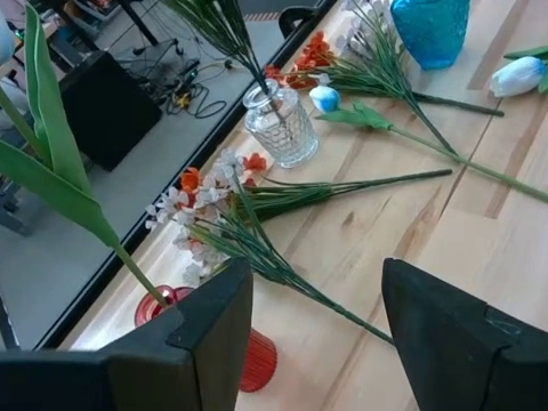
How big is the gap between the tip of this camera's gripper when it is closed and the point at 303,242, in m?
0.288

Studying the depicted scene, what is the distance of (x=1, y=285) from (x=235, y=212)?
2.886m

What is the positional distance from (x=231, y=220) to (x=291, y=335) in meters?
0.131

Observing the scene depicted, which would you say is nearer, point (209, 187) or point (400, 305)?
point (400, 305)

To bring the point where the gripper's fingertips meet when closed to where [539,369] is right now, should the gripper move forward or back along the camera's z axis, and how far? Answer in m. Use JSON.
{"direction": "back", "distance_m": 0.061}

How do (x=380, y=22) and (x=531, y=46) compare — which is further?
(x=380, y=22)

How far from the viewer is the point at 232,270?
9.6cm

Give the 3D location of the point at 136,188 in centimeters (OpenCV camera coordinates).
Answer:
(-88.8, -10.6, 241.6)

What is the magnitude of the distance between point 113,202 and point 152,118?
744 millimetres

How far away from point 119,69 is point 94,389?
2876mm

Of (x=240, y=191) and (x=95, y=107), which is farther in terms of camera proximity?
(x=95, y=107)

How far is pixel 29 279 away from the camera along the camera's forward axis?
7.997 feet

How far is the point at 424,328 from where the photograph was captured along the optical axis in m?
0.079

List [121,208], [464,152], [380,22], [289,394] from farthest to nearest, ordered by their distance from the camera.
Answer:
[121,208] → [380,22] → [464,152] → [289,394]

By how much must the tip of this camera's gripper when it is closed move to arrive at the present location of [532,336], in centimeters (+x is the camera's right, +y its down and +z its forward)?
(3.0, 0.2, -4.8)

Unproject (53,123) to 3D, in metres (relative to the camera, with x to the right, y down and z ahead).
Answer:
(-0.092, -0.034, 0.156)

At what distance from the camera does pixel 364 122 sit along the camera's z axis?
44.0cm

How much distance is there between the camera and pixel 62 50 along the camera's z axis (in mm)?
2587

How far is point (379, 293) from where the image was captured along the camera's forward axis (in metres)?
0.322

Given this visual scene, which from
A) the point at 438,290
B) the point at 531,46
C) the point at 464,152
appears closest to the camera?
the point at 438,290

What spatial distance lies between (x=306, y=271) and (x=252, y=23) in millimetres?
3082

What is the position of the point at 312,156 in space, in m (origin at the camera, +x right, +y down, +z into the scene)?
(0.049, -0.061, 0.468)

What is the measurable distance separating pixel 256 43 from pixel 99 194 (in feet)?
5.145

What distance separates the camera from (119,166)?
271.6cm

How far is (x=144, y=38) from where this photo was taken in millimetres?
3680

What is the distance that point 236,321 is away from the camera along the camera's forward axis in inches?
3.30

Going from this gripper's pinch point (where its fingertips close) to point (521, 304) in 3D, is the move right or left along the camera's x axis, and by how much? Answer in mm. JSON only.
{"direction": "right", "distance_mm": 169}
